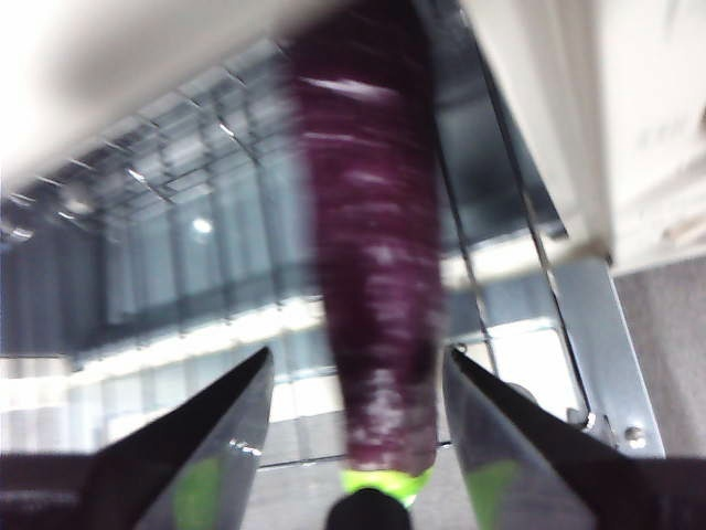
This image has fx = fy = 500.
**Question:** How far away from the viewer does the dark purple eggplant at pixel (x=368, y=277) sit in centimetres?
**Answer:** 12.1

**Question:** please estimate depth for the point at (x=672, y=341)
In centimetres, please.
**Answer:** 19.0

**Question:** depth of the point at (x=89, y=93)
In centimetres, please.
**Answer:** 18.5

**Question:** If I drew a straight line from the dark purple eggplant at pixel (x=368, y=277) to the point at (x=89, y=93), how long would it be in centimetres?
**Answer:** 13.8

**Question:** Which lies at the greater depth: the point at (x=351, y=94) or the point at (x=95, y=189)?
**Answer:** point at (x=95, y=189)

**Question:** which is nearer, the point at (x=407, y=258) or the point at (x=67, y=62)
**Answer:** point at (x=407, y=258)

